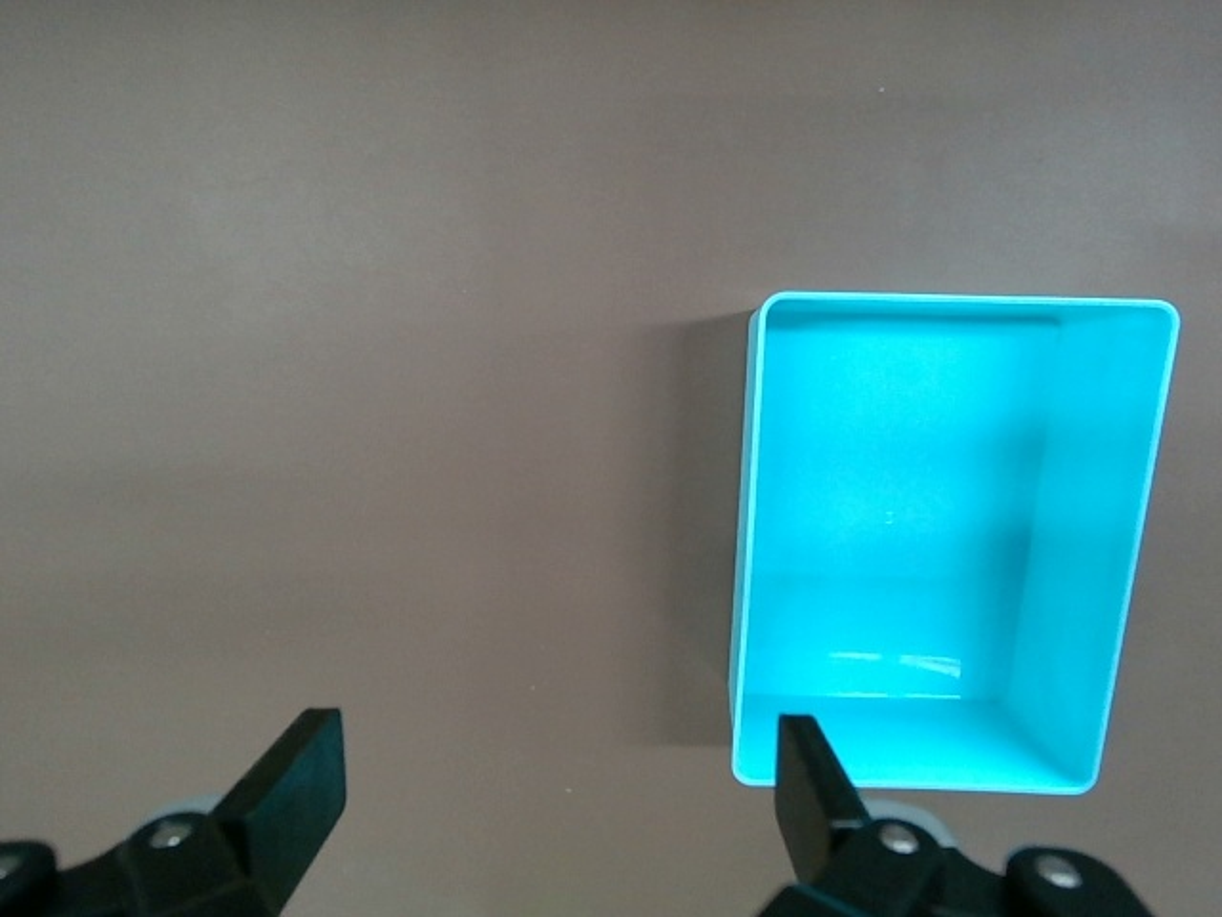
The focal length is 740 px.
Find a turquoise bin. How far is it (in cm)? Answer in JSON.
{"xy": [1079, 554], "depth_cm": 49.8}
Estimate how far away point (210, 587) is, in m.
0.577
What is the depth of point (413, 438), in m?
0.549
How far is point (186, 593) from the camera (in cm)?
57.8
